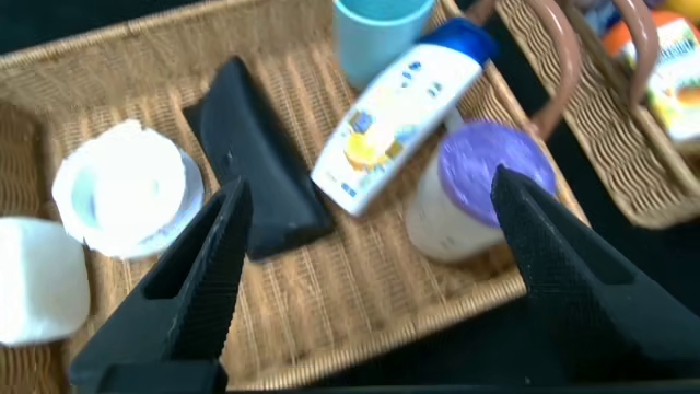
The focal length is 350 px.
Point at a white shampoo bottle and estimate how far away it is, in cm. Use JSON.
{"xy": [399, 115], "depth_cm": 24.0}
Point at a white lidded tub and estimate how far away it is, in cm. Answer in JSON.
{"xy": [126, 192], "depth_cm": 28.5}
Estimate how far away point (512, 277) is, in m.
0.240
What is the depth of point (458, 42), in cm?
24.2
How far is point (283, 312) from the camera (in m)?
0.279
